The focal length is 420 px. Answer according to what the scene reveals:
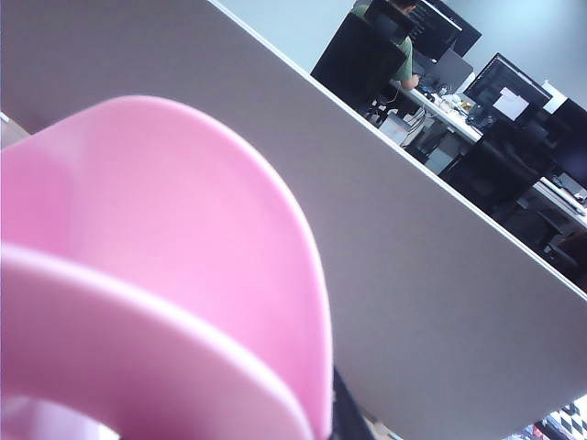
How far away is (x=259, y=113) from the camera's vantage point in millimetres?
491

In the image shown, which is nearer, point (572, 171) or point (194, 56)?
point (194, 56)

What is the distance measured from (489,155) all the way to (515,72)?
2.373 ft

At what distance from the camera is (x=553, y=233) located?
10.268 ft

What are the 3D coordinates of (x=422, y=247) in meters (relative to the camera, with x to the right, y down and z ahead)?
(0.144, 0.034, 0.486)

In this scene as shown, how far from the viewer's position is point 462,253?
0.472m

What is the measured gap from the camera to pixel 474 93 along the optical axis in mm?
3354

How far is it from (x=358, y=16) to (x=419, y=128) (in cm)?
122.4

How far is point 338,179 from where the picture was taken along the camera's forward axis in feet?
1.603

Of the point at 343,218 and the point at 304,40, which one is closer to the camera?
the point at 343,218

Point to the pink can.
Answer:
(156, 275)

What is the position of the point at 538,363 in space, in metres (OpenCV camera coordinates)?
(0.283, 0.171, 0.493)

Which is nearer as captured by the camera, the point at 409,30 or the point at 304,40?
the point at 304,40

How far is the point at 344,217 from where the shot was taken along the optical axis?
1.659 feet

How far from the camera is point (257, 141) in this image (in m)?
0.506

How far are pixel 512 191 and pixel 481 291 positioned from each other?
282.8 centimetres

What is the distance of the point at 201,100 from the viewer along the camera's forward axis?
509 mm

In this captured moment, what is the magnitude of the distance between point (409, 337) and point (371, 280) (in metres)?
0.093
